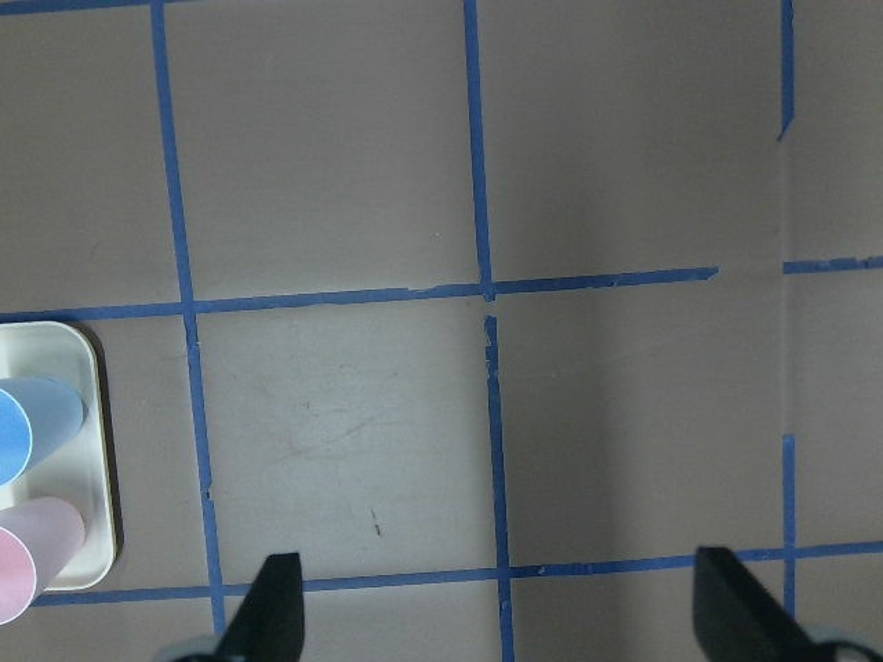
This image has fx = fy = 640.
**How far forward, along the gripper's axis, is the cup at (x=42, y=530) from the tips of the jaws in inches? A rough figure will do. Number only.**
12

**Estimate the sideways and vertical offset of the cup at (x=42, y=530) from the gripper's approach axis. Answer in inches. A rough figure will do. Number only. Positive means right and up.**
[-12, -5]

